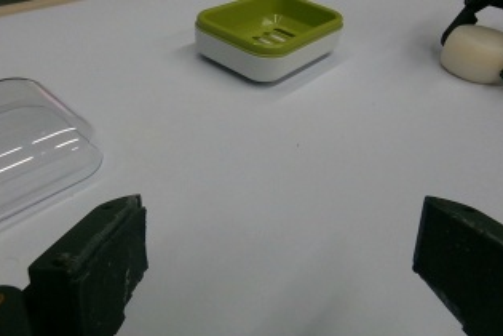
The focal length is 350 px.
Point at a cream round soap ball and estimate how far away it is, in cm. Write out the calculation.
Position in the image: (479, 52)
Edges: (466, 78), (490, 30)
Size in the image = sqrt((490 - 466)^2 + (78 - 30)^2) = 54 px
Real size ≈ 5.0 cm
Distance from the camera = focal length * real size / size in the image = 350 * 5.0 / 54 = 32.4 cm
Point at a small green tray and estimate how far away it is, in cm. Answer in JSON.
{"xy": [269, 28], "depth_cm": 36.4}
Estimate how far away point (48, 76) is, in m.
0.285
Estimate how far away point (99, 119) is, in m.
0.253
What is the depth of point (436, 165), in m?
0.257
